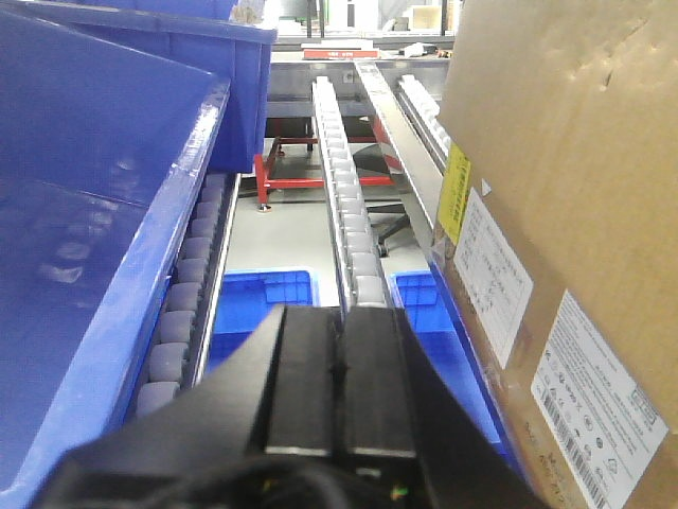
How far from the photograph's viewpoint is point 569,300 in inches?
8.58

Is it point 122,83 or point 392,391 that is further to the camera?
point 122,83

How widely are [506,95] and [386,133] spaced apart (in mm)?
445

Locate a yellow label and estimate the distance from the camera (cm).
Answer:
(457,196), 35.7 cm

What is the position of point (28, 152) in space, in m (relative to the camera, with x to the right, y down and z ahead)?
(-0.307, -0.082, 0.542)

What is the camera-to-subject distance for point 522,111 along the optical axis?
239mm

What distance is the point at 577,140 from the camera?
0.644 ft

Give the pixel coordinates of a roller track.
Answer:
(348, 212)

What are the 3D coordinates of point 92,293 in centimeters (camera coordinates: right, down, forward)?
(-19.4, 5.1, 43.7)

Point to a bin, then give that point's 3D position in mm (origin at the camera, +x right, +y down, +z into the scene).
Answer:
[95,212], at (-230, -19, 525)

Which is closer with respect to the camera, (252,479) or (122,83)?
(252,479)

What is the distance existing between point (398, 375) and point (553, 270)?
15.3cm

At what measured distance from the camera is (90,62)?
1.683 ft

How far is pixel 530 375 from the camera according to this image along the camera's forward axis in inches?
10.43

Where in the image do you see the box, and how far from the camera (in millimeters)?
(577, 180), 197 millimeters

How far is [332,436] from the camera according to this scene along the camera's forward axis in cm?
8.0

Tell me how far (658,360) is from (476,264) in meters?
0.180

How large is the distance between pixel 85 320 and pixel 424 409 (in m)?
0.385

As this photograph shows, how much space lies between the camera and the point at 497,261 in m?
0.294

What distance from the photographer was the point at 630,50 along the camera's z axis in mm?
171

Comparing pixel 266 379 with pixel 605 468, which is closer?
pixel 266 379
